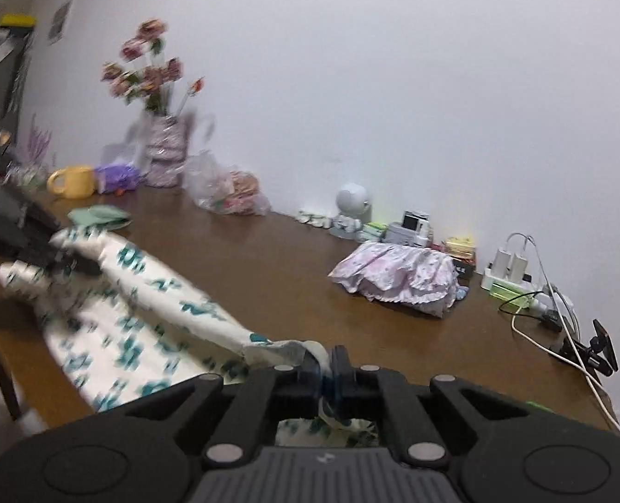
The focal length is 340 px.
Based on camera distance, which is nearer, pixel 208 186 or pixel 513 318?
pixel 513 318

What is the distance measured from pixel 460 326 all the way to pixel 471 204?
0.378 m

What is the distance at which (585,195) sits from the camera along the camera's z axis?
1.949 ft

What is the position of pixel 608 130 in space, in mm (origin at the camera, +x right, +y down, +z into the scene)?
(675, -293, 531)

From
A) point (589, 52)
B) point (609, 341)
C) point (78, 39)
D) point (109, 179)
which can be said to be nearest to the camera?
point (609, 341)

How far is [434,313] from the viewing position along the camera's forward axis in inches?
18.88

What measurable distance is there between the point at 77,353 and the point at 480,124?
843 millimetres

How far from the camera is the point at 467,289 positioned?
23.66 inches

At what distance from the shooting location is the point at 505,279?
637 millimetres

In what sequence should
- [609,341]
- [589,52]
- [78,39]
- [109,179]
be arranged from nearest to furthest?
[609,341]
[589,52]
[109,179]
[78,39]

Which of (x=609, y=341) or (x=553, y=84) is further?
(x=553, y=84)

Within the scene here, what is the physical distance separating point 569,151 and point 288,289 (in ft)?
2.251

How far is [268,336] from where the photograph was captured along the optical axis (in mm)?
378

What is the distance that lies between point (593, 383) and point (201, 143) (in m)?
1.213

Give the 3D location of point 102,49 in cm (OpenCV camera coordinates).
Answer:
(-111.2, -107.9, 135.0)

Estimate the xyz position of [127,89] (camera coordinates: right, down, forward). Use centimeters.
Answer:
(-62.7, -55.6, 96.5)

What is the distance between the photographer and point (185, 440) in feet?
0.201

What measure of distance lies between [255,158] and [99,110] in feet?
3.578

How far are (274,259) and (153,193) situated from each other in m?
0.581

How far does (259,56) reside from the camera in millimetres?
931

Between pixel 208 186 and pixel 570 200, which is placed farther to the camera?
pixel 208 186

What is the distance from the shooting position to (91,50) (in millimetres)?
1403

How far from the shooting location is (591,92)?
533 mm
